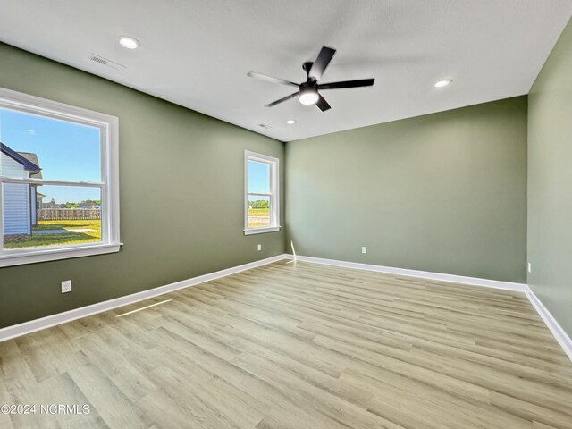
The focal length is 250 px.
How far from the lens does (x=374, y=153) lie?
180 inches

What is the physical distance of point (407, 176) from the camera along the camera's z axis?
4.27m

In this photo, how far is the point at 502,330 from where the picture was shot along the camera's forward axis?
2387 millimetres

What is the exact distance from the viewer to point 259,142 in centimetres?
509

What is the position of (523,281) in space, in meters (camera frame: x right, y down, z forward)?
(3.33, 0.94, 3.44)

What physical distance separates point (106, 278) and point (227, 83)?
9.05ft

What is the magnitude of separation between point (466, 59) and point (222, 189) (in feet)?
12.0

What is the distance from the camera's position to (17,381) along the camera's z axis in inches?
68.2

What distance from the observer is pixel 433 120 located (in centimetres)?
400

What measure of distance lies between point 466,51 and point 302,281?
3.47 m

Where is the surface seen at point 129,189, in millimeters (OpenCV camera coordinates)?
(-2000, -325, 3125)

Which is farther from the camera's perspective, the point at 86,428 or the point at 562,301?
the point at 562,301

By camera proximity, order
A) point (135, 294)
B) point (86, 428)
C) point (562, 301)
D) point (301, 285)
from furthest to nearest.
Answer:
point (301, 285), point (135, 294), point (562, 301), point (86, 428)

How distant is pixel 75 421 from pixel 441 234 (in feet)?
15.1

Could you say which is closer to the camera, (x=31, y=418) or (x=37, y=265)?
(x=31, y=418)

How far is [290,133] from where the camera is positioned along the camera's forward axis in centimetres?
508

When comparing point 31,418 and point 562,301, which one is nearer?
point 31,418

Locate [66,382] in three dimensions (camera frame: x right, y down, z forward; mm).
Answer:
(-1532, 1176, 1711)

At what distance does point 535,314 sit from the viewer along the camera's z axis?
8.93 feet

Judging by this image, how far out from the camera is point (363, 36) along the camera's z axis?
2.15 metres

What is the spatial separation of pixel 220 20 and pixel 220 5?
0.47ft

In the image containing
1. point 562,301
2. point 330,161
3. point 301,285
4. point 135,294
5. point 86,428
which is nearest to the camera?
point 86,428

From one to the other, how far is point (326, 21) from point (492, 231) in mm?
3638
